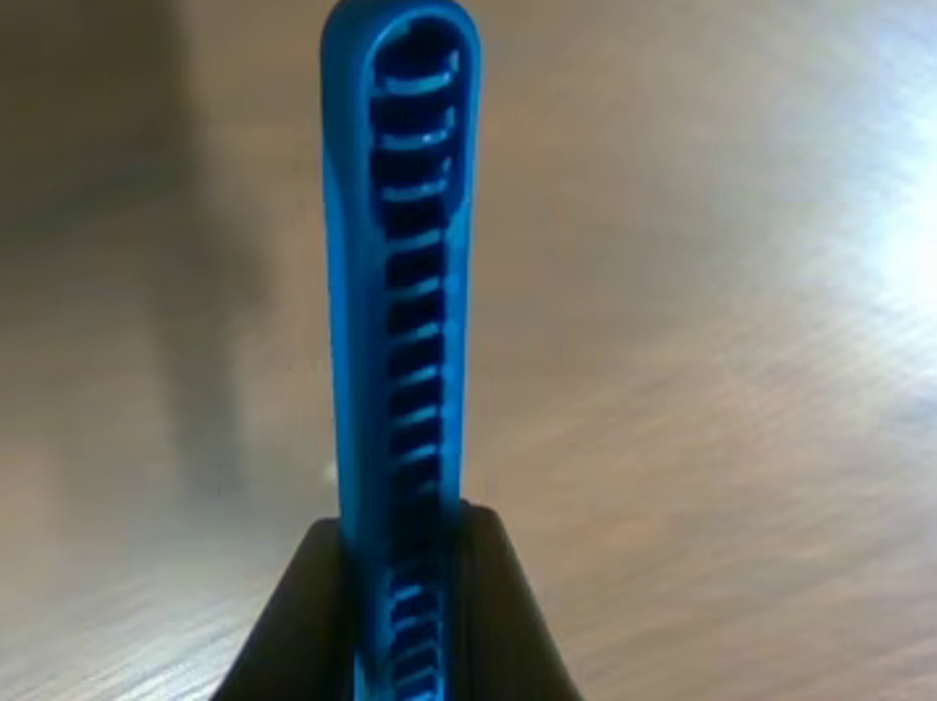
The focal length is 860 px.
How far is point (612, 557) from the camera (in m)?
0.151
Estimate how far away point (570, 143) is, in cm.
12.5
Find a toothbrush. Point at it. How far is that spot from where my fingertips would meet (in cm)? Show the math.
Where the fingertips would meet: at (366, 565), depth ≈ 9.5 cm
Toothbrush: at (402, 43), depth ≈ 6.6 cm
Forward = object depth − fingertip depth = 6.6 − 9.5 = -2.9 cm
Right of the fingertips ≈ 0.3 cm
Down from the fingertips ≈ -5.1 cm
Straight-line distance = √(forward² + right² + down²) = √((-2.9)² + 0.3² + (-5.1)²) = 5.9 cm
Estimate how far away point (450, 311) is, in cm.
7.8
